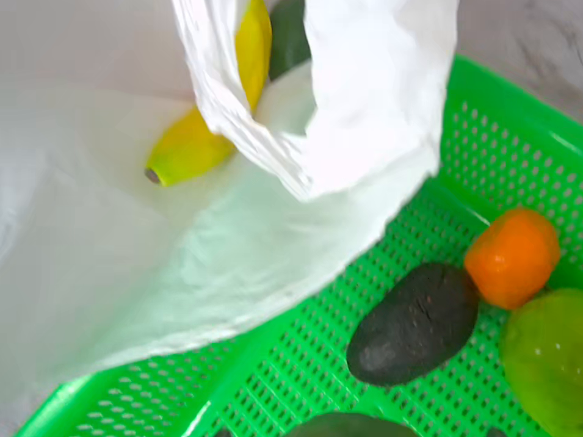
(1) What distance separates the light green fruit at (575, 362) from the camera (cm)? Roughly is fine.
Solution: 19
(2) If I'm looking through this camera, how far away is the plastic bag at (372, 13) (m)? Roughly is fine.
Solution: 0.11
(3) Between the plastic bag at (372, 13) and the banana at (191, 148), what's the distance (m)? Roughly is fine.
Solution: 0.15
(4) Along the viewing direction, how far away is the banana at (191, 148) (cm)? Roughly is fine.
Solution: 25
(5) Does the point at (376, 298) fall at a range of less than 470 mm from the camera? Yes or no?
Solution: Yes.
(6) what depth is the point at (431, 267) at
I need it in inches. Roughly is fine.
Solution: 10
